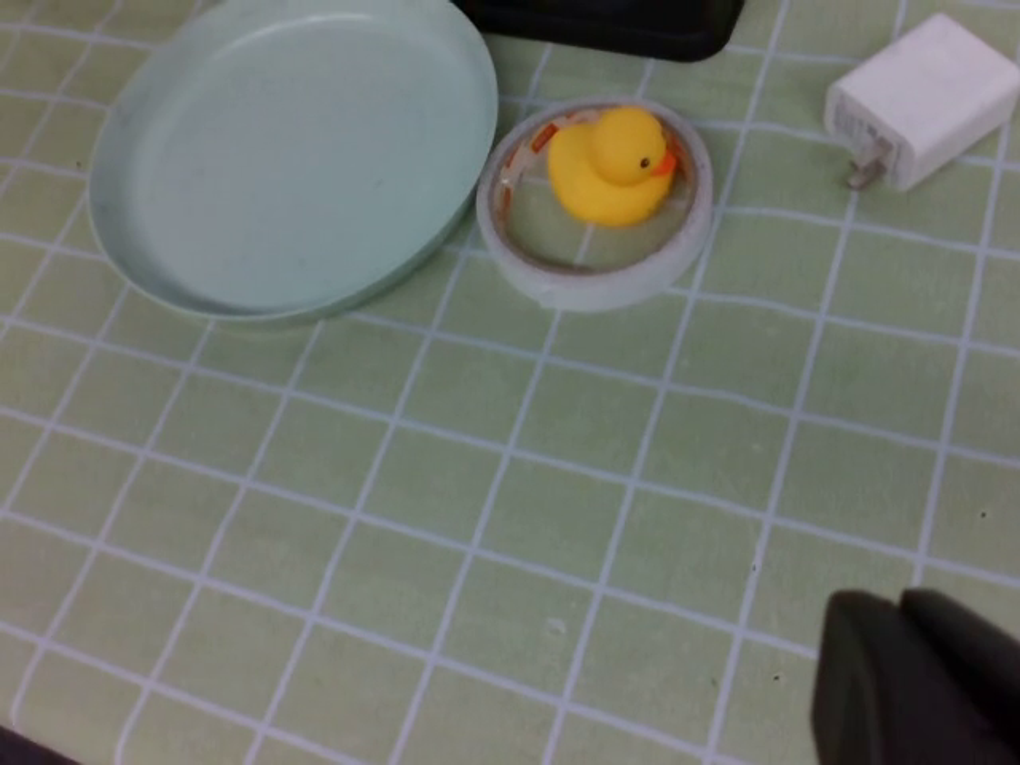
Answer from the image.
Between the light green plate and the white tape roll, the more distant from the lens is the light green plate.
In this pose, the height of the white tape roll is 1.6 centimetres.
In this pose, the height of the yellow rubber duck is 3.9 centimetres.
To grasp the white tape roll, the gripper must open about 8.8 centimetres.
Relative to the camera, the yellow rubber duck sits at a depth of 33.5 centimetres.
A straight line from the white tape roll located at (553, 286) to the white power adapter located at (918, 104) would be 13.7 centimetres long.
